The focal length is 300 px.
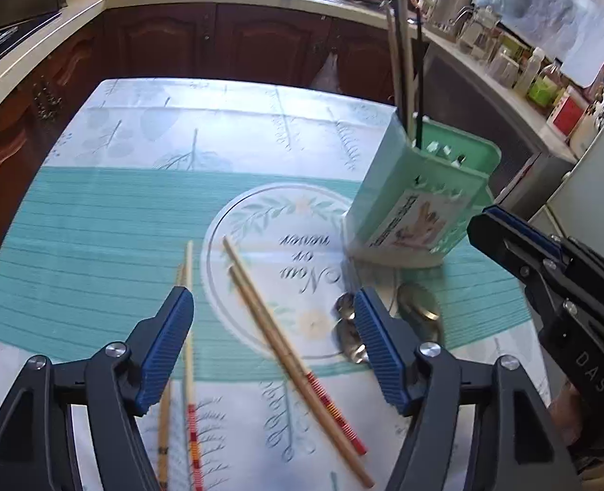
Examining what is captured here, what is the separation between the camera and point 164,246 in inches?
10.01

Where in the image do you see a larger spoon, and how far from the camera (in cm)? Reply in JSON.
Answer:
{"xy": [418, 306], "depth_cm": 26.7}

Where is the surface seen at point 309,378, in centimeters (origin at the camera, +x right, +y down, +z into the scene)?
(0.8, 10.7, 22.0)

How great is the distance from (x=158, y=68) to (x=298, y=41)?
453 millimetres

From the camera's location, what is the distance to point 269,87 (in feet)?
1.49

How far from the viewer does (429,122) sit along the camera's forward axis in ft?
0.75

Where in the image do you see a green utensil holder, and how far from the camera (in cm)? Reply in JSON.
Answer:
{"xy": [402, 205], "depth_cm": 23.1}

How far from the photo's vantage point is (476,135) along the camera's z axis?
69.0cm

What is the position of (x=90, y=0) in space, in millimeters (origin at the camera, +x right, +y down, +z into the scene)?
(-586, -673, 437)

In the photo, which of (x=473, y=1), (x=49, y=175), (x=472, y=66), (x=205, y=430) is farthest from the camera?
(x=473, y=1)

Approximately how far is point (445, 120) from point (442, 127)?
0.73m

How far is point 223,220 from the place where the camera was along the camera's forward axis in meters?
0.29

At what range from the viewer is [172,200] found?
28.3 centimetres

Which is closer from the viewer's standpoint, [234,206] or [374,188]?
[374,188]

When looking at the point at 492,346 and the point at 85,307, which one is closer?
the point at 85,307

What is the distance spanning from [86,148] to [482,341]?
0.54 m

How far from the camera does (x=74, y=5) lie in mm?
409

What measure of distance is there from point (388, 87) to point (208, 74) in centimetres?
65.5

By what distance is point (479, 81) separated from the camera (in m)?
0.62
